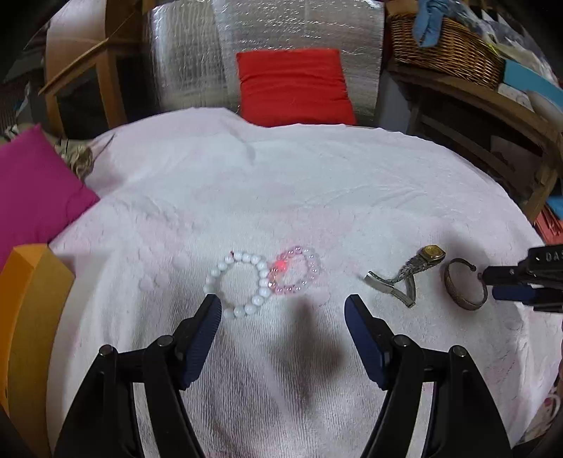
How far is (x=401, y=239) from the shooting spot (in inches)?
8.07

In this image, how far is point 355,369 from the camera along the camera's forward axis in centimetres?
12.7

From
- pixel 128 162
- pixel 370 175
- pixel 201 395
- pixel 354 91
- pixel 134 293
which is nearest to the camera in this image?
pixel 201 395

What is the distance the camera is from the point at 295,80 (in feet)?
1.963

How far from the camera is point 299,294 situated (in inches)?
6.85

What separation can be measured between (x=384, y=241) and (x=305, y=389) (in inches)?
6.25

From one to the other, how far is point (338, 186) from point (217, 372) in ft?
0.832

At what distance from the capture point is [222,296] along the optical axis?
0.179 metres

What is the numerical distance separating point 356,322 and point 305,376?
6.4 cm

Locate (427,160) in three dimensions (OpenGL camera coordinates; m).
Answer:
(0.322, 0.179, -0.372)

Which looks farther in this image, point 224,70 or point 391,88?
point 391,88

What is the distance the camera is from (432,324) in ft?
0.460

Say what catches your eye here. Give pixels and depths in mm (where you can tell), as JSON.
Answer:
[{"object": "white towel", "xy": [282, 197], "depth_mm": 262}, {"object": "watch", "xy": [408, 278], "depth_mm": 172}, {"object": "white bead bracelet", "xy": [238, 287]}]

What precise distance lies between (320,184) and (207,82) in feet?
2.622

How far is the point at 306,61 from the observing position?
1.954ft

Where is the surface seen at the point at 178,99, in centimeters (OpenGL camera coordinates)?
(-44.5, 61.8, -71.2)

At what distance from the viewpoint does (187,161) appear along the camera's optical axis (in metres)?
0.382

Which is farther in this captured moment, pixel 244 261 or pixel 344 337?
pixel 244 261
